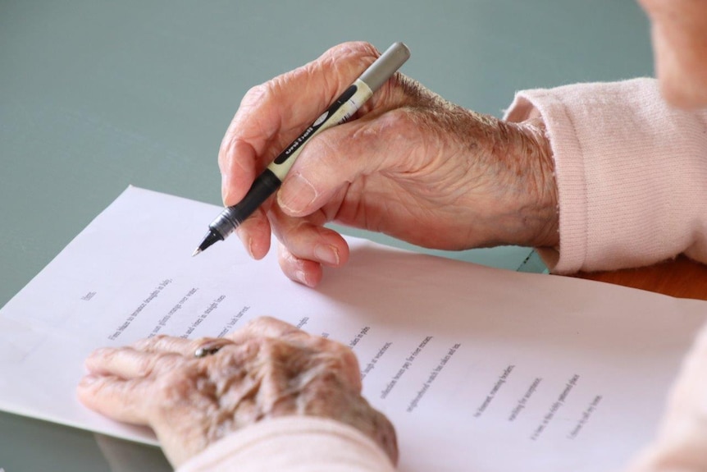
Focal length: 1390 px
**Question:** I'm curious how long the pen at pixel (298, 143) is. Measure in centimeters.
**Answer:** about 12.8 centimeters

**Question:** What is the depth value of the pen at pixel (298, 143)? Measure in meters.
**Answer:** about 0.595 meters

